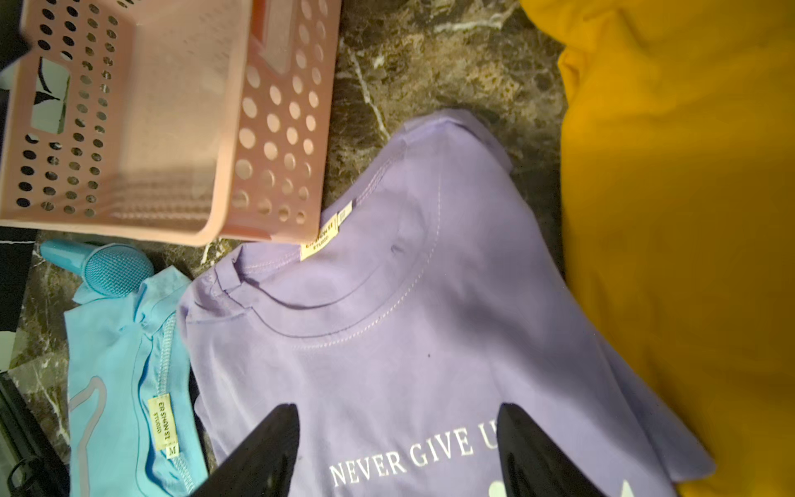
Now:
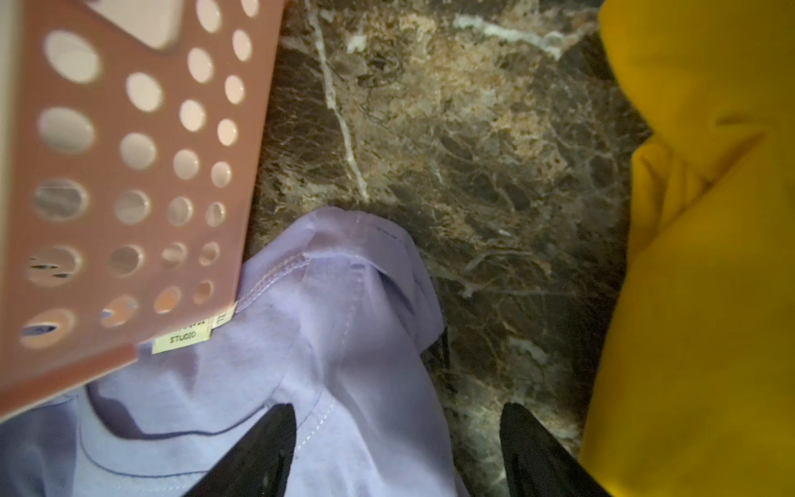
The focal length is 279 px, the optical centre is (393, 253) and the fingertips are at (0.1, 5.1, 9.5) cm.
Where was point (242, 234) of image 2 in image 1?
[320, 190]
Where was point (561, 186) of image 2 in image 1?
[518, 100]
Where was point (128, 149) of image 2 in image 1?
[269, 121]
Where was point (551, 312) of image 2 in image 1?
[528, 183]
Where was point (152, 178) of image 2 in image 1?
[278, 138]
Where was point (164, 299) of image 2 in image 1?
[282, 211]
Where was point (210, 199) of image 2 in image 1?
[303, 160]
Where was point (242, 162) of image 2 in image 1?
[318, 142]
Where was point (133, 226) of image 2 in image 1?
[270, 161]
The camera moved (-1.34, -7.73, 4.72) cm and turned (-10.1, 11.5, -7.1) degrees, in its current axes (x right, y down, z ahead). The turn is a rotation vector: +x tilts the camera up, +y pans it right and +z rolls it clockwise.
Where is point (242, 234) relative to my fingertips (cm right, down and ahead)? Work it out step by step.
In image 1: (320, 190)
Lens distortion: small
With the camera's turn undone = (320, 190) rotated by (10.1, -11.5, 7.1) degrees = (262, 114)
Disparity in y = 114 - 234 = -120 px
Pixels from centre = 114 - 253 = -139 px
Depth = (focal length * move down - pixels from centre * move ahead) / disparity = (279 * (-7.73) - (-139) * 4.72) / (-120) = (-2156.67 - (-656.08)) / (-120) = -1500.59 / (-120) = 12.5 cm
Right of the camera = (x - centre x) * depth / focal length = (242 - 393) * 12.5 / 279 = -6.8 cm
Down from the camera = (y - centre y) * depth / focal length = (234 - 253) * 12.5 / 279 = -0.9 cm
Offset = (right, down, depth) - fingertips = (-6.8, -0.9, 12.5) - (0.1, 5.1, 9.5) = (-6.9, -6.0, 3.0) cm
Would closing now pinch that exact spot? no
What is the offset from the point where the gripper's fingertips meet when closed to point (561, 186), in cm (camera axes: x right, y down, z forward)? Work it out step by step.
In image 1: (518, 100)
Lens distortion: small
With the camera's turn undone = (518, 100) rotated by (10.1, -11.5, 7.1) degrees = (487, 59)
Disparity in y = 59 - 186 = -127 px
Pixels from centre = 59 - 253 = -194 px
Depth = (focal length * move down - pixels from centre * move ahead) / disparity = (279 * (-7.73) - (-194) * 4.72) / (-127) = (-2156.67 - (-915.68)) / (-127) = -1240.99 / (-127) = 9.8 cm
Right of the camera = (x - centre x) * depth / focal length = (561 - 393) * 9.8 / 279 = 5.9 cm
Down from the camera = (y - centre y) * depth / focal length = (186 - 253) * 9.8 / 279 = -2.4 cm
Offset = (right, down, depth) - fingertips = (5.9, -2.4, 9.8) - (0.1, 5.1, 9.5) = (5.8, -7.5, 0.3) cm
Would closing now pinch that exact spot? no
